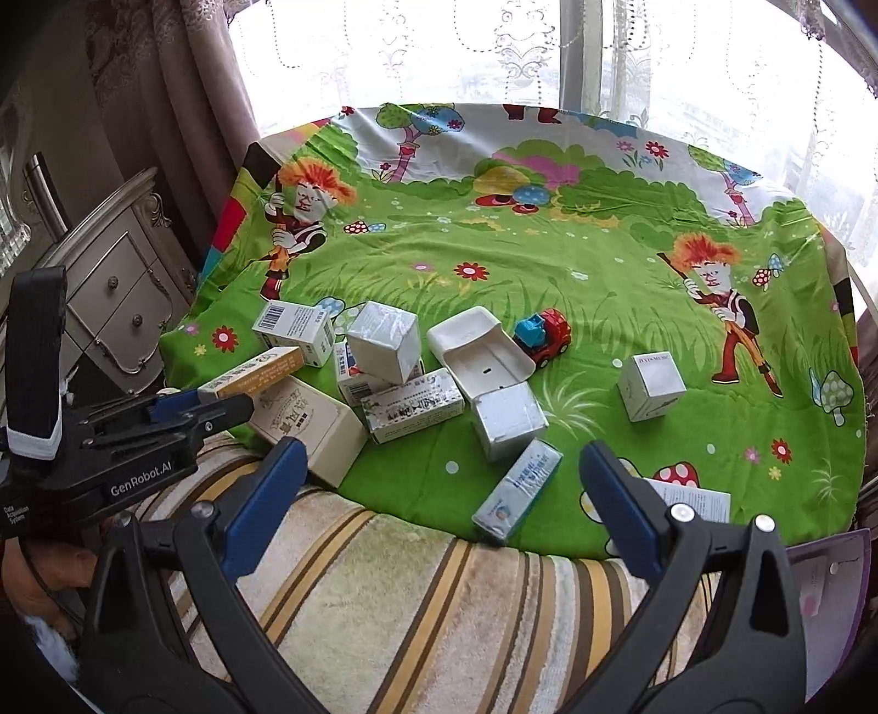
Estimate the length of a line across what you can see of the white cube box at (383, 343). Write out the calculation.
Actual span ≈ 5.3 cm
Opposite edges: (373, 376), (395, 307)
Span in the image = √((395 − 373)² + (376 − 307)²) = 72 px
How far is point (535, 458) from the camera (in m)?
0.206
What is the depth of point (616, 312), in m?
0.323
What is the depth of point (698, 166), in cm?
41.2
